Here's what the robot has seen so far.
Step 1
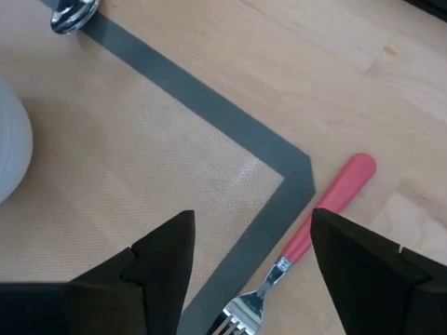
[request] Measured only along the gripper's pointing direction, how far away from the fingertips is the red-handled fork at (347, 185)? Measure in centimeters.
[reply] ~10.9cm.
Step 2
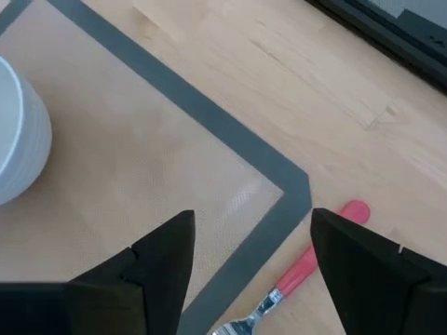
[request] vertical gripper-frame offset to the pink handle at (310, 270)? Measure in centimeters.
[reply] 10.0cm down.
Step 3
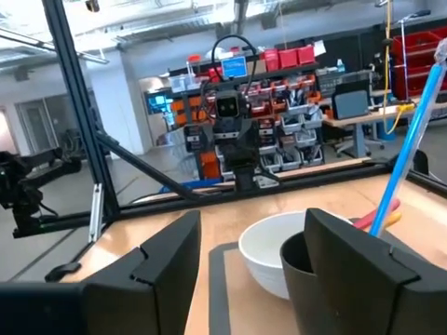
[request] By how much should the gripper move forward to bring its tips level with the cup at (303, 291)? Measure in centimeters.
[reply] ~7.8cm.
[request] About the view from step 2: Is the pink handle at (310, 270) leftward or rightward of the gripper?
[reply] Right.
